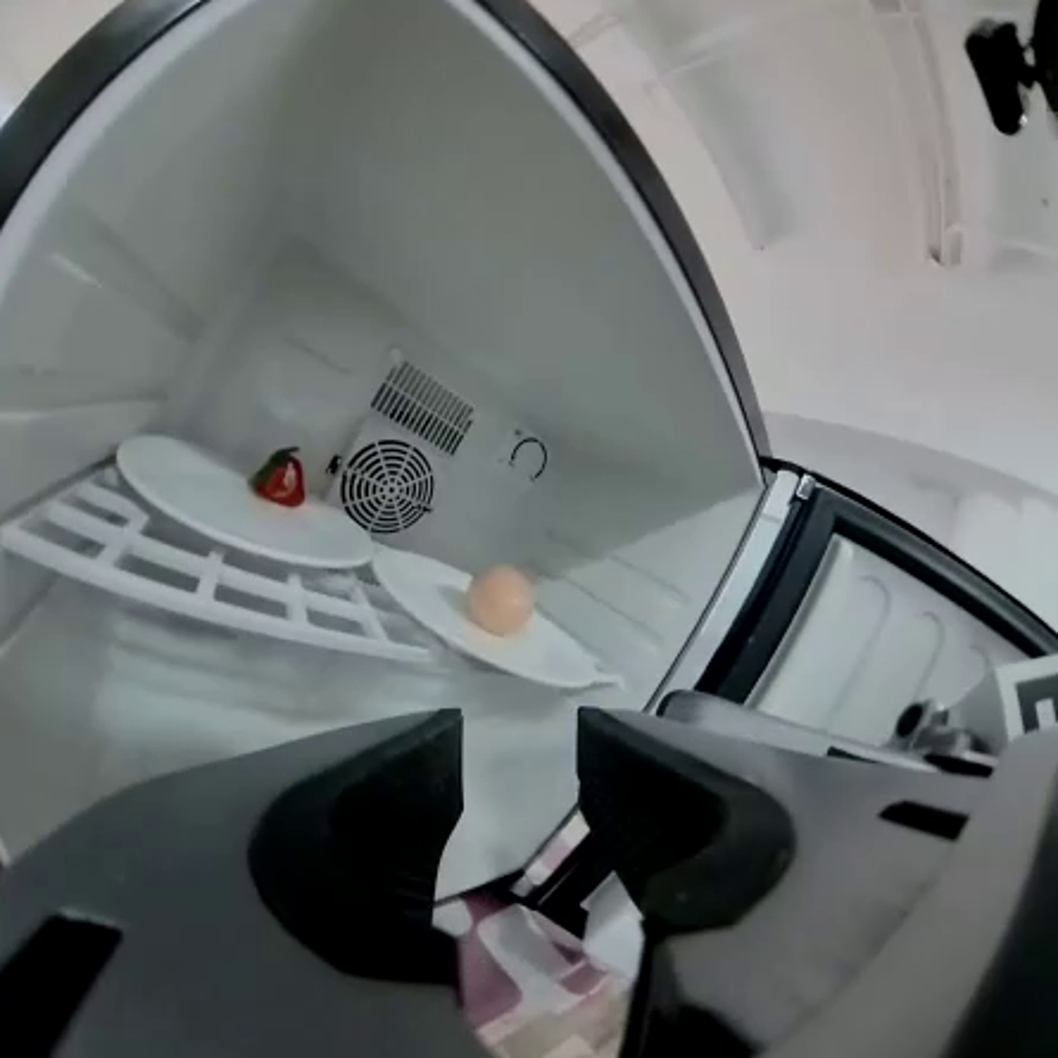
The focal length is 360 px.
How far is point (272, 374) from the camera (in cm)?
21.2
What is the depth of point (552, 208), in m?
0.11
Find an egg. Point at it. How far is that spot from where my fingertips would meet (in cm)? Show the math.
Where the fingertips would meet: pixel (547, 702), depth ≈ 11.0 cm
Egg: pixel (500, 602), depth ≈ 20.9 cm
Forward = object depth - fingertip depth = 20.9 - 11.0 = 9.9 cm
Right of the fingertips ≈ -2.1 cm
Down from the fingertips ≈ -1.5 cm
Straight-line distance = √(forward² + right² + down²) = √(9.9² + (-2.1)² + (-1.5)²) = 10.2 cm
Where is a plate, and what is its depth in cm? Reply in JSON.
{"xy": [198, 474], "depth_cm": 16.3}
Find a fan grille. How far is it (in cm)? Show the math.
Pixel: (388, 479)
Opposite edges: (341, 487), (433, 487)
Size in pixels = 433 - 341 = 92 px
Real size ≈ 7.7 cm
Distance from the camera = focal length · real size / size in pixels = 360 · 7.7 / 92 = 30.1 cm
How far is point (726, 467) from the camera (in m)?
0.25
